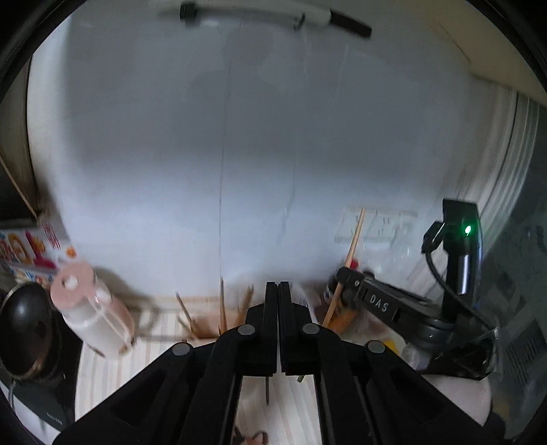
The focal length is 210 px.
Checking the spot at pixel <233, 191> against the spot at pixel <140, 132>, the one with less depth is the spot at pixel <140, 132>.
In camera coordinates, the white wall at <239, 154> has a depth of 299mm.
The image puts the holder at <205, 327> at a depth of 299mm.
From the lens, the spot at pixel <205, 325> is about 300mm away.
